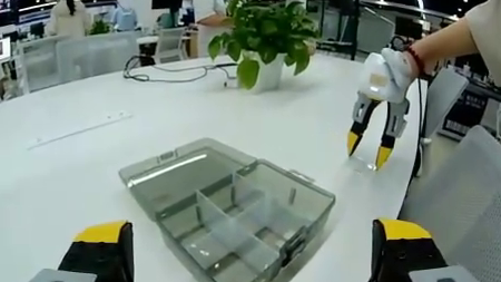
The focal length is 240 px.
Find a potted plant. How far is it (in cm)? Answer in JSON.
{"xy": [268, 37], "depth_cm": 67.9}
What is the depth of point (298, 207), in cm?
27.9
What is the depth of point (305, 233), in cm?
20.1
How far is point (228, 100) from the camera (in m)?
0.664
